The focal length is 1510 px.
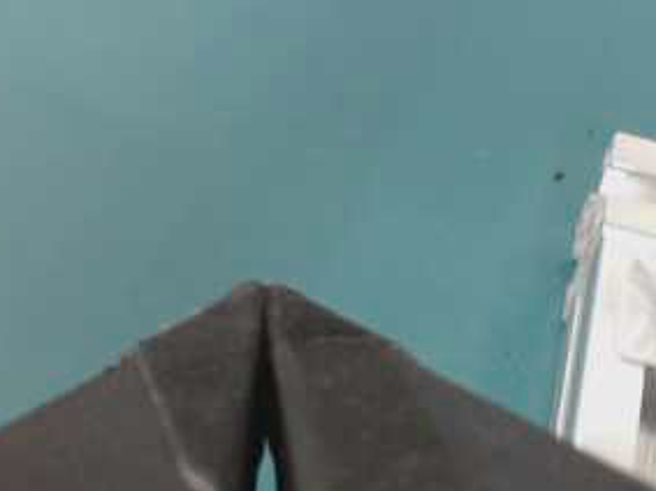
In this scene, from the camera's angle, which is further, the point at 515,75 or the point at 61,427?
the point at 515,75

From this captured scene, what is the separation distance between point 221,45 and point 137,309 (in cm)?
8.6

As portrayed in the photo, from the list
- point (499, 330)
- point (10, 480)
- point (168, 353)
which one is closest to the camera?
point (10, 480)

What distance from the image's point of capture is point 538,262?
323 mm

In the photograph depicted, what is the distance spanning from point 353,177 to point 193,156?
35 millimetres

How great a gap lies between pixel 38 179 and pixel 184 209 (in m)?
0.032

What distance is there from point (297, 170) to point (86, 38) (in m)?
0.063

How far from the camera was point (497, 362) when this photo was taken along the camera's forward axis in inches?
11.91

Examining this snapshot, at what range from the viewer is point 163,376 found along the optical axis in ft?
0.379

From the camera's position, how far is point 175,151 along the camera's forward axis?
0.330 meters

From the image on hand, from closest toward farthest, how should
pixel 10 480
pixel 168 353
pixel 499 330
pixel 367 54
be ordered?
pixel 10 480 → pixel 168 353 → pixel 499 330 → pixel 367 54

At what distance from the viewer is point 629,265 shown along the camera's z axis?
0.933ft

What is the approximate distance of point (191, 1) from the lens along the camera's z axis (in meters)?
0.368

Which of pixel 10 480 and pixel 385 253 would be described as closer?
pixel 10 480

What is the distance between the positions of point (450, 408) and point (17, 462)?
0.101ft

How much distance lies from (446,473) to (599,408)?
0.179 metres

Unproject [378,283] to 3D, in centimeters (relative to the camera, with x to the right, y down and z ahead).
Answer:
(1.1, 0.8, 31.3)

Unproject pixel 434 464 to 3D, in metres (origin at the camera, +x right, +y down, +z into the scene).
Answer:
(0.007, 0.014, 0.094)

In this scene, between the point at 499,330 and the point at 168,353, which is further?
the point at 499,330

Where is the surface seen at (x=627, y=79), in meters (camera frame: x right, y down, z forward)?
(0.073, -0.040, 0.372)

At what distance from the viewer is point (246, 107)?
34.4 cm

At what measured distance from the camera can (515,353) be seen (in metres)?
0.305

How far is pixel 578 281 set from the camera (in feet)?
1.009
